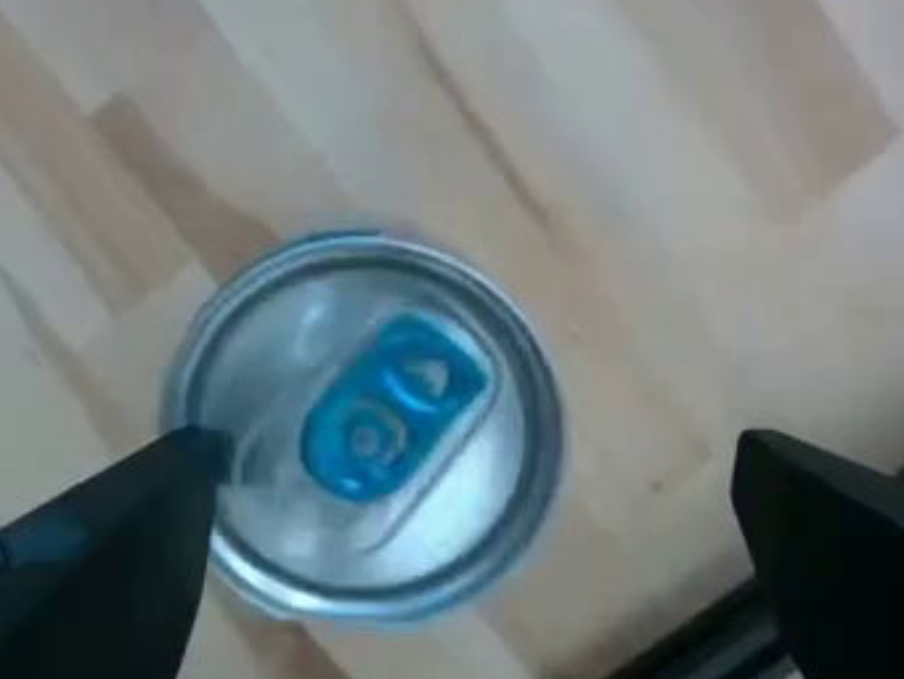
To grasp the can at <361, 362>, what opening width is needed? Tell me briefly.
The can at <361, 362>: about 98mm.

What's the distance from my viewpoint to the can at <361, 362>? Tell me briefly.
Its depth is about 249mm.

